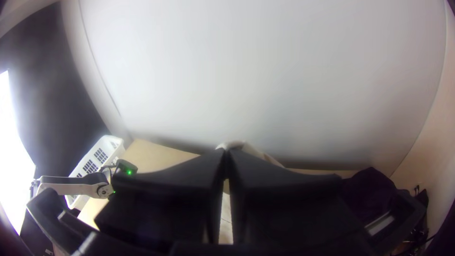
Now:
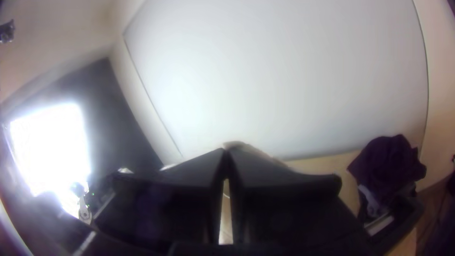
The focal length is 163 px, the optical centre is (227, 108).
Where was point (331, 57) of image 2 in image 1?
[348, 51]
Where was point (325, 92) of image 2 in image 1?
[323, 93]
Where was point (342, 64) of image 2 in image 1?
[358, 66]
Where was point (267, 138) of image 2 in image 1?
[226, 126]
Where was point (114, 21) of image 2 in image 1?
out of view
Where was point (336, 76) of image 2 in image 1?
[345, 77]
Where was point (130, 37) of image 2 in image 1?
out of view
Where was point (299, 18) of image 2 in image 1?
out of view
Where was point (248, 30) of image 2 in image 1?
out of view
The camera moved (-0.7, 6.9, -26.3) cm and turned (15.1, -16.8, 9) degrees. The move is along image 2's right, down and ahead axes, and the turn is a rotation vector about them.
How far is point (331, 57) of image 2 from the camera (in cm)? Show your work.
In image 1: (348, 51)
Lens distortion: too large to triangulate
Estimated depth: about 53.5 cm
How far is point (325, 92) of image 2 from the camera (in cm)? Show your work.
In image 1: (323, 93)
Lens distortion: too large to triangulate
Estimated depth: about 60.9 cm
